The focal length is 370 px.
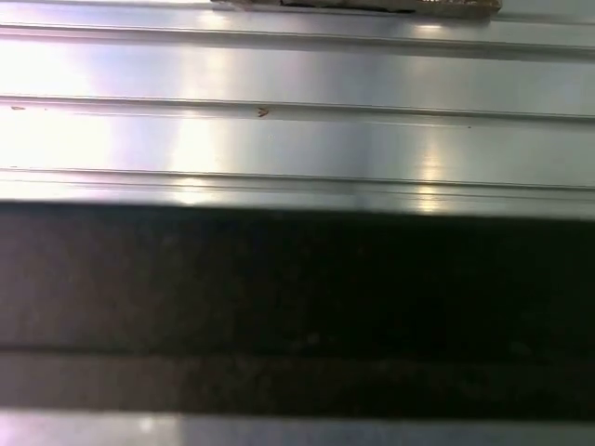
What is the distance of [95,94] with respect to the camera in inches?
7.85

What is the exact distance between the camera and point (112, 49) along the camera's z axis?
201mm

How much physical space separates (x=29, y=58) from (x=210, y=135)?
0.352 ft

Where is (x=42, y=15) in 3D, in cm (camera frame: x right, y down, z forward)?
(-13.9, -11.7, 20.1)

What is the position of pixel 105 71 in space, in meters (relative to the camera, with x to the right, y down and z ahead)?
(-0.104, -0.086, 0.200)

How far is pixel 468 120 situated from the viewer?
0.668ft

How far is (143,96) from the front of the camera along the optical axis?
20.0cm

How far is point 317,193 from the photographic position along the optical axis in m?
0.196

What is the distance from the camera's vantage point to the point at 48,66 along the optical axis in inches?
7.86

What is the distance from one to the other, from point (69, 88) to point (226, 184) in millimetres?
101

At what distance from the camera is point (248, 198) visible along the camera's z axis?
0.186 m

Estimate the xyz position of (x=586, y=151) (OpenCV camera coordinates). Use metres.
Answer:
(0.160, -0.042, 0.201)

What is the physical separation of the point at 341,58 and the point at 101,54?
0.433 feet

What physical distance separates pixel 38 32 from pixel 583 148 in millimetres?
307

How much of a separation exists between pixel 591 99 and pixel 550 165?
0.140 ft

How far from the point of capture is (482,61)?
202mm

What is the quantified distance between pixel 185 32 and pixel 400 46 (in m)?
0.119

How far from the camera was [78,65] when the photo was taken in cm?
20.0
